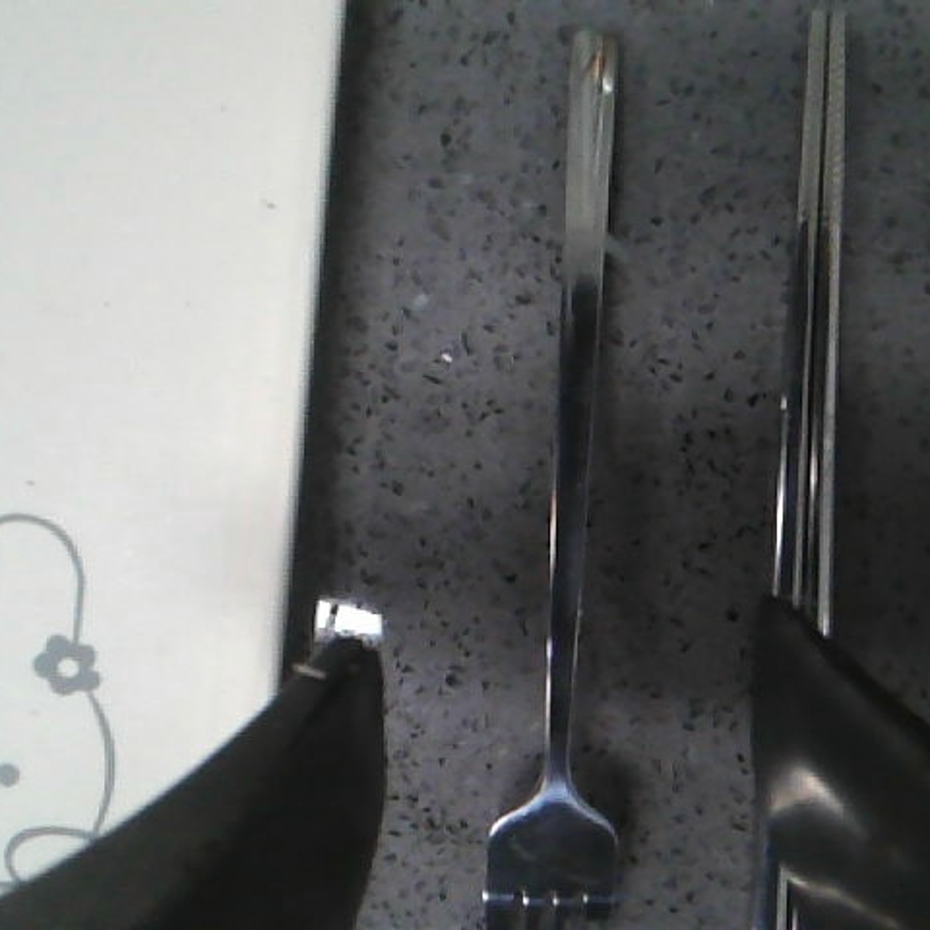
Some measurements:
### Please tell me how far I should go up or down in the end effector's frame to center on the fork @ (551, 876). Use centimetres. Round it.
down by 7 cm

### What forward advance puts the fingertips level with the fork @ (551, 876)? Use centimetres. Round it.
4 cm

